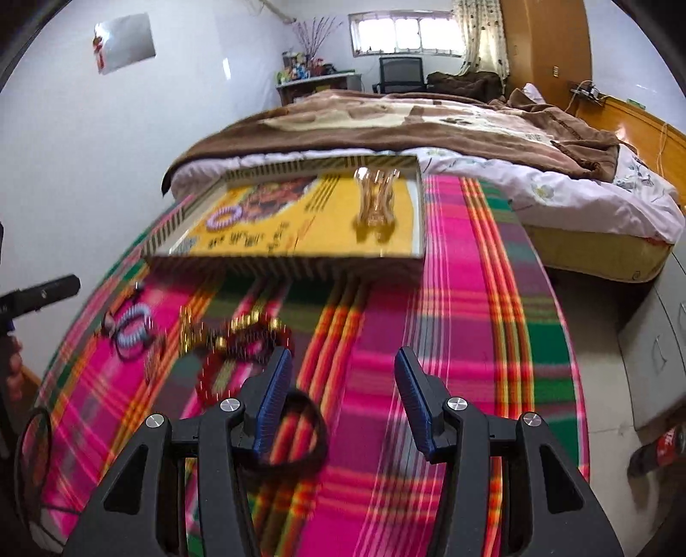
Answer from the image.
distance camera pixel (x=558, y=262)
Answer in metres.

0.530 metres.

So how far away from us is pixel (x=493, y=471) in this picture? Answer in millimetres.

103 millimetres.

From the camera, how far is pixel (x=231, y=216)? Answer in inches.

12.7 inches.

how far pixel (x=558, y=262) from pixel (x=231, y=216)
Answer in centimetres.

76.2 centimetres.

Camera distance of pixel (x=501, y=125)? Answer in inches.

33.5 inches.

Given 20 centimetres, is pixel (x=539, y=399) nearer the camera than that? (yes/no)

Yes.

